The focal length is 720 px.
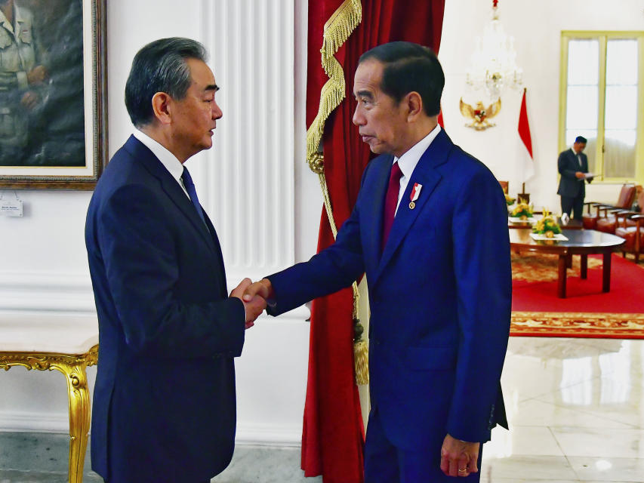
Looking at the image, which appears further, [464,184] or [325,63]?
[325,63]

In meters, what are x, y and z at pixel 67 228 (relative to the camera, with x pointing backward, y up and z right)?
(-3.42, 0.06, -1.21)

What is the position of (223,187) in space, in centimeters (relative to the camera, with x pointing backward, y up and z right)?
(-323, 24, -44)

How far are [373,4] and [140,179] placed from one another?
1610 millimetres

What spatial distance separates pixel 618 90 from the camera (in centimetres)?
1283

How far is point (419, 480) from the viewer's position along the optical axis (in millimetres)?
1911

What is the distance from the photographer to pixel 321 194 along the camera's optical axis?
10.7 feet

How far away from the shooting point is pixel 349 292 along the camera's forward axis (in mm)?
3061

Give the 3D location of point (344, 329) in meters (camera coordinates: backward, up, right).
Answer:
(-3.06, -0.38, 0.10)

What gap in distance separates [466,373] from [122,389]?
85cm

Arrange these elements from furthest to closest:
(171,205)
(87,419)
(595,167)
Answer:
1. (595,167)
2. (87,419)
3. (171,205)

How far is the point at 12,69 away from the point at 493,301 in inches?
102

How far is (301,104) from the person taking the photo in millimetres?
3222

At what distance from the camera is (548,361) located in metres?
5.52

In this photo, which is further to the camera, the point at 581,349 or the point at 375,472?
the point at 581,349

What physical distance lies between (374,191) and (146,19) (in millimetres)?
1739

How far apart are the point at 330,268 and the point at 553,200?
11394 mm

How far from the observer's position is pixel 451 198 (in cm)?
184

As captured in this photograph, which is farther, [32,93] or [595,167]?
[595,167]

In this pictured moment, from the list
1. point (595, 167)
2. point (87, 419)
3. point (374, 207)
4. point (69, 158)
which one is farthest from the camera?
point (595, 167)

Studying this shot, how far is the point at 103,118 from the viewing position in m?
3.30

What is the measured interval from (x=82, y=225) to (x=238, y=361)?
3.28ft

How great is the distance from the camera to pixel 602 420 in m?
4.25
